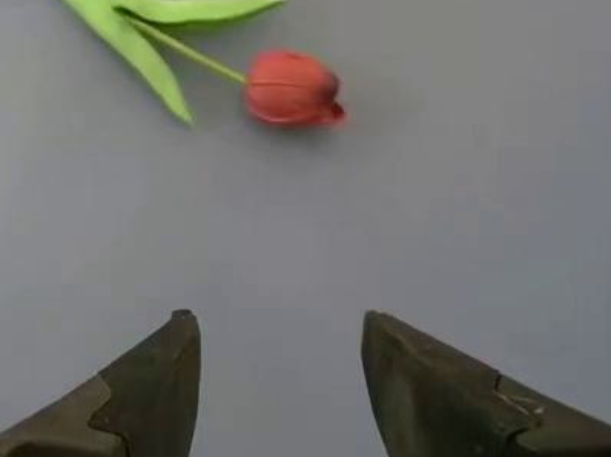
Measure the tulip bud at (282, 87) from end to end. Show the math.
Physical size ≈ 4.1 cm
Endpoints: (244, 87), (338, 87)
Size in the image = 338 − 244 = 94 px
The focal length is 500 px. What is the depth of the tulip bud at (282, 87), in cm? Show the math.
Depth = focal length × physical size / size in the image = 500 × 4.1 / 94 = 21.8 cm
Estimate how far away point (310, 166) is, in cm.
24.5
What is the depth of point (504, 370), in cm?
23.6
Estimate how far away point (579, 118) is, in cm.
24.4
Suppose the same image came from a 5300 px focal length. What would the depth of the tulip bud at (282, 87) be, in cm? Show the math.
Depth = focal length × physical size / size in the image = 5300 × 4.1 / 94 = 231.2 cm
